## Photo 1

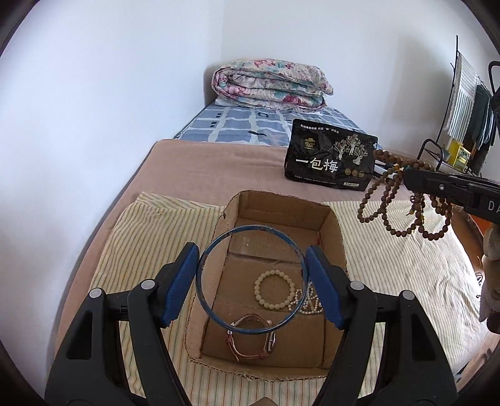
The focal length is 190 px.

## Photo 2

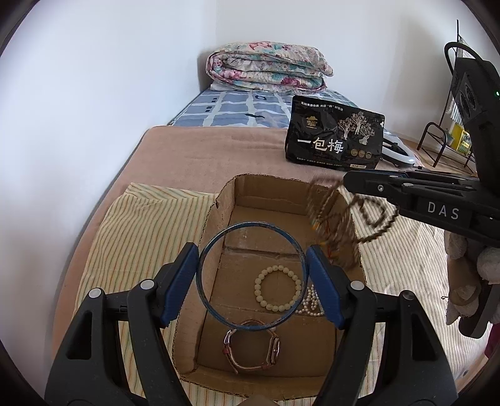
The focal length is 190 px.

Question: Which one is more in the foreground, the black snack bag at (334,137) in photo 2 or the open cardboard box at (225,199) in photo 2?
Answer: the open cardboard box

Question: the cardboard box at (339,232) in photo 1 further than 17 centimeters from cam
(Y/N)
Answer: Y

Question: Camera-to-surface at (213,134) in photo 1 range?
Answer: 68.8 centimeters

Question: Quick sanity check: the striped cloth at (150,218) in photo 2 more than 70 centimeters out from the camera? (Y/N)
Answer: N

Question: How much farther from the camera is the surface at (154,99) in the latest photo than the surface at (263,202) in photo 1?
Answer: 18.3 centimeters

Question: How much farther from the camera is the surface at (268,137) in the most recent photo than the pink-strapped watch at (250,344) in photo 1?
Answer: 32.0 centimeters

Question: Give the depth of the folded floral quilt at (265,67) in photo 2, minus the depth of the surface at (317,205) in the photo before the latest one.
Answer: 60.2 centimeters

